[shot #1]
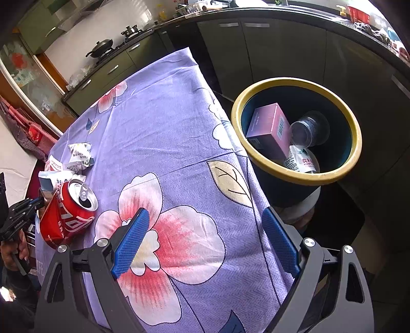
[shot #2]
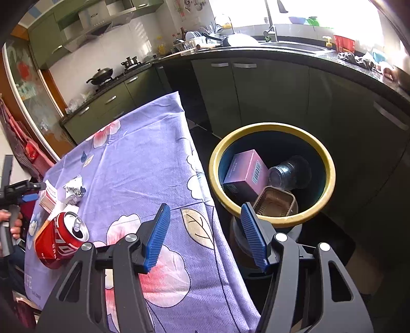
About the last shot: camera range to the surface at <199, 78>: 95.4 centimetres
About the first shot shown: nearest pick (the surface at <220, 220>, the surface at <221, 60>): The surface at <220, 220>
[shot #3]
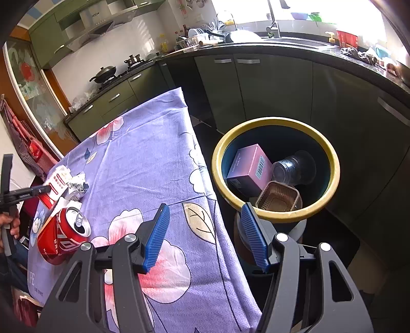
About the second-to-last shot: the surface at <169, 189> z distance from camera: 21.2 centimetres
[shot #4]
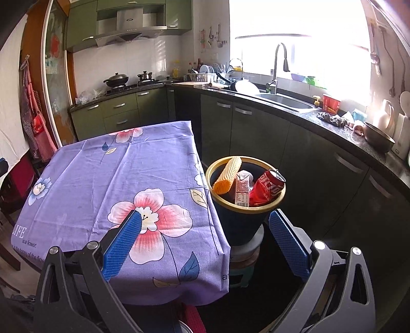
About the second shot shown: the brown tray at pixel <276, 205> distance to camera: 28.5 centimetres
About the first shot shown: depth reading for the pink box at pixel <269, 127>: 23.9 centimetres
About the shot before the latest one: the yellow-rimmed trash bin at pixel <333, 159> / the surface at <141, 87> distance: 187.4 centimetres
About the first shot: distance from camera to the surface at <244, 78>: 80.8 centimetres
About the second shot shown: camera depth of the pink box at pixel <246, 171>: 28.2 centimetres
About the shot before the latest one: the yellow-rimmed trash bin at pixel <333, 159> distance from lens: 20.2 centimetres
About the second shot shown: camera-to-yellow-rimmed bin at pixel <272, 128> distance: 31.8 centimetres
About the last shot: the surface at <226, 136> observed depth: 107.0 centimetres
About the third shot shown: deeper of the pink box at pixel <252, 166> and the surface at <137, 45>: The surface at <137, 45>
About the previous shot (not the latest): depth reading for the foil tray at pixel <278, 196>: 28.3 centimetres
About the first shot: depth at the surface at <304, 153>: 26.8 centimetres
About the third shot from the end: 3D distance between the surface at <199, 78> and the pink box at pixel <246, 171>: 92.0 centimetres
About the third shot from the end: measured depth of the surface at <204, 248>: 14.6 centimetres
